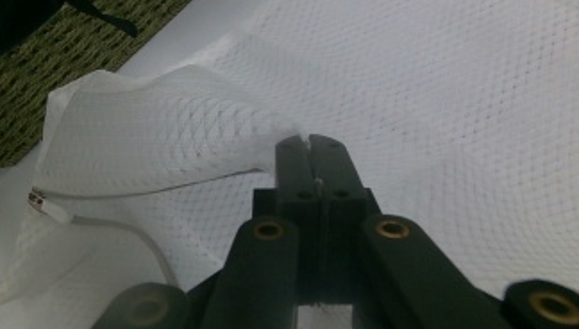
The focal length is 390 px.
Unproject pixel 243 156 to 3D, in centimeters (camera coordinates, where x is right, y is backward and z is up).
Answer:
(-2.0, -16.7, 0.4)

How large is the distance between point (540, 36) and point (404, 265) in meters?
0.255

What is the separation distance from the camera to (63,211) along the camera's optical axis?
28.3cm

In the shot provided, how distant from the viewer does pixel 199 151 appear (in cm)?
17.1

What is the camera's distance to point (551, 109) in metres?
0.236

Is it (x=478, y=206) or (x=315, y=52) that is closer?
(x=478, y=206)

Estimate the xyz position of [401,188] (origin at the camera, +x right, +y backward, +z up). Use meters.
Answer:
(0.068, -0.242, -0.015)

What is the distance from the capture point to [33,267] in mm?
279

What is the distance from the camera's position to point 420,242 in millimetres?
71

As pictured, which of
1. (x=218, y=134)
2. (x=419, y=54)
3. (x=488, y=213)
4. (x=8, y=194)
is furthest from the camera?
(x=8, y=194)

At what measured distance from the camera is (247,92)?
29.2 centimetres

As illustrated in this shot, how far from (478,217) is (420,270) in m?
0.186

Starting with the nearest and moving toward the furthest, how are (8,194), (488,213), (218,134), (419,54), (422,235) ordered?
(422,235) → (218,134) → (488,213) → (419,54) → (8,194)

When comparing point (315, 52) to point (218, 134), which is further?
point (315, 52)

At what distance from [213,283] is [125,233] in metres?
0.229

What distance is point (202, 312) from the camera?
6.2cm

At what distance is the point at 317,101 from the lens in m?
0.275

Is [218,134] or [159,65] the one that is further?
[159,65]

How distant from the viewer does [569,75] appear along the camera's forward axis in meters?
0.240

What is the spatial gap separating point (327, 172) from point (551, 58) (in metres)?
0.227

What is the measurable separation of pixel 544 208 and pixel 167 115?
0.683 ft

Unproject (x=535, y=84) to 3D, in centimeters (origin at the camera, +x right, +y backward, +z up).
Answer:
(15.2, -24.3, 4.9)

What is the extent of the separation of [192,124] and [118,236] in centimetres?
14.2
